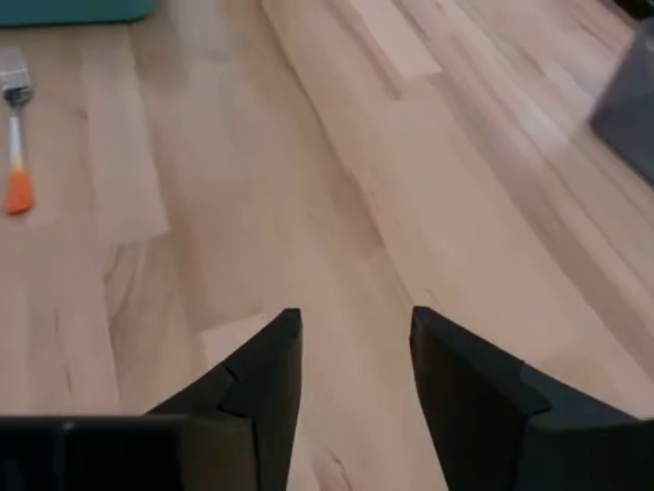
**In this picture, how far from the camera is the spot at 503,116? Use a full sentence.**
The camera is separated from the spot at 503,116 by 390 millimeters.

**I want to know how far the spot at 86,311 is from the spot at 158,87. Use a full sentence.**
The real-world distance between the spot at 86,311 and the spot at 158,87 is approximately 212 millimeters.

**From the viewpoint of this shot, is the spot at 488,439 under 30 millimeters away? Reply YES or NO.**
NO.

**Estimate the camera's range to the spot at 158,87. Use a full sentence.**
Measured from the camera, the spot at 158,87 is 384 millimeters away.

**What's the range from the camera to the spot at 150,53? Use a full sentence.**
The estimated depth of the spot at 150,53 from the camera is 409 millimeters.

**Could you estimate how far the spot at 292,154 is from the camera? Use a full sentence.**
Seen from the camera, the spot at 292,154 lies at a depth of 351 millimeters.

